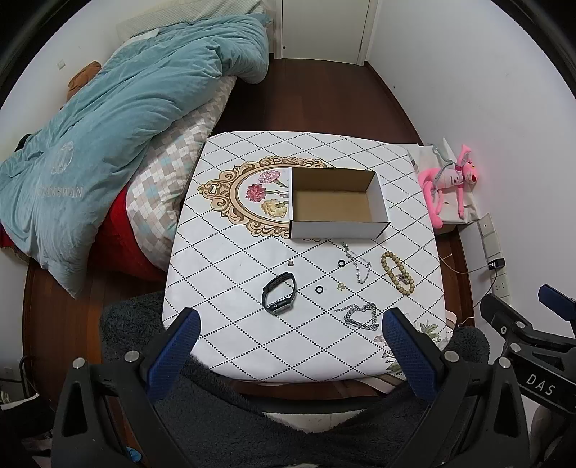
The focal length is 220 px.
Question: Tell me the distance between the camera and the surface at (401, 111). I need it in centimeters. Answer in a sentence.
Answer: Along the camera's viewing axis, the surface at (401, 111) is 124.0 centimetres out.

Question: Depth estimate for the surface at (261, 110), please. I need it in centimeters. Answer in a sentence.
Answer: The z-distance from the camera to the surface at (261, 110) is 124.2 centimetres.

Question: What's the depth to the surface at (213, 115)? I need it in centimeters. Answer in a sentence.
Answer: The distance from the camera to the surface at (213, 115) is 59.4 centimetres.

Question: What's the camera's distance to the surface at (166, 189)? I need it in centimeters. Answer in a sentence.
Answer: In this image, the depth of the surface at (166, 189) is roughly 44.6 centimetres.

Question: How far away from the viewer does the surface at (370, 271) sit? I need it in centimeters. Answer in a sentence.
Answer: From where the picture was taken, the surface at (370, 271) is about 39.8 centimetres away.

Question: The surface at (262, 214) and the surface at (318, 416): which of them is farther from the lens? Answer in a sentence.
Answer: Of the surface at (262, 214) and the surface at (318, 416), the more remote from the camera is the surface at (262, 214).

